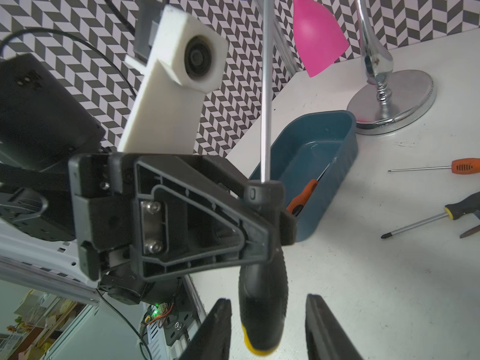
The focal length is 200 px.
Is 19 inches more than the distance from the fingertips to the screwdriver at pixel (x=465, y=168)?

Yes.

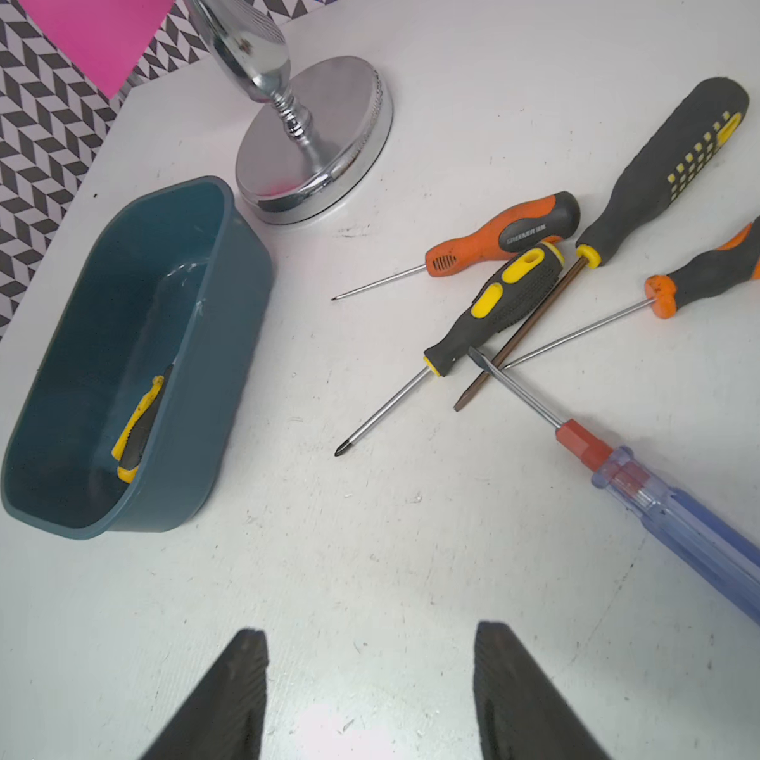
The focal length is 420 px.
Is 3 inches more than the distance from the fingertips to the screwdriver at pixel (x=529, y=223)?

No.

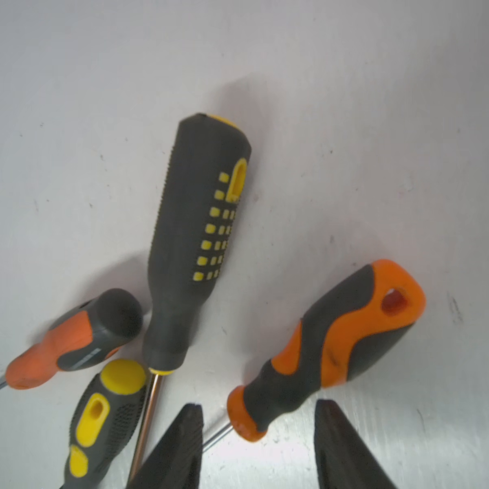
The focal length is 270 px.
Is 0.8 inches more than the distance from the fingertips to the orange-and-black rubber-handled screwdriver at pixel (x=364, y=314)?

No.

